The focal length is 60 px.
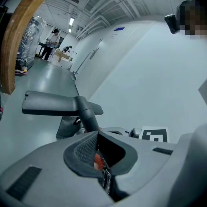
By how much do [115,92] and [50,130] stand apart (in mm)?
887

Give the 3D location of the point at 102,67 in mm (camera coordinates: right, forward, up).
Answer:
(-17, 968, 630)

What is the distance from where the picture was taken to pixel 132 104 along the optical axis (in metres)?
0.584

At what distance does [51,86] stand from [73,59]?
3.400 m

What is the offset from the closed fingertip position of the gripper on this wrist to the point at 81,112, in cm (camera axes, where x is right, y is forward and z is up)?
(-4.9, 2.4, 3.1)

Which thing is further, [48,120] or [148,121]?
[48,120]

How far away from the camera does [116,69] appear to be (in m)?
0.761

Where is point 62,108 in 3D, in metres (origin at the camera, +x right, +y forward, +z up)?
(-0.085, 0.111, -0.011)

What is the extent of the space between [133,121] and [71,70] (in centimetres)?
340.9

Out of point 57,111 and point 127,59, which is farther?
point 127,59

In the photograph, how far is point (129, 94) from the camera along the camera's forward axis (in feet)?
2.032

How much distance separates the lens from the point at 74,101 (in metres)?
0.141

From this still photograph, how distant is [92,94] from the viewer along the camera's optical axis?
3.290 feet

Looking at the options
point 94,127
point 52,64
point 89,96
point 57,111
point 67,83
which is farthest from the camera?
point 52,64

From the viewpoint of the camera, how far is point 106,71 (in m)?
0.876

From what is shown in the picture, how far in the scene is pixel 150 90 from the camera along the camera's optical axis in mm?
486

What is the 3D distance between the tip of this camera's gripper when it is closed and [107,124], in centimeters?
65.0

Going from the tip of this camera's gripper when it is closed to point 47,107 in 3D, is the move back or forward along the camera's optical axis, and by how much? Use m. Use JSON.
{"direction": "back", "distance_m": 0.023}

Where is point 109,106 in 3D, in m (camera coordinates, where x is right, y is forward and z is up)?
(0.068, 0.758, -0.033)

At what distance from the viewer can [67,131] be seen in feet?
1.504

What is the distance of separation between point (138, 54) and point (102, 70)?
1.941 feet

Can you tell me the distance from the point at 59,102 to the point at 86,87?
3.682 ft

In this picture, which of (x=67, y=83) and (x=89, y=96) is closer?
(x=89, y=96)

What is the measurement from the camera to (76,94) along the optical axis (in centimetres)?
132.8

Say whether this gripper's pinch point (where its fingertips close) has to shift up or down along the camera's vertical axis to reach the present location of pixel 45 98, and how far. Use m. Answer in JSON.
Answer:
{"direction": "up", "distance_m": 0.061}

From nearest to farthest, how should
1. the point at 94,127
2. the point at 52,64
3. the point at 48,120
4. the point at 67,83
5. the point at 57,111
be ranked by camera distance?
the point at 57,111
the point at 94,127
the point at 48,120
the point at 67,83
the point at 52,64

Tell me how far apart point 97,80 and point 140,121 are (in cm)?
83.3
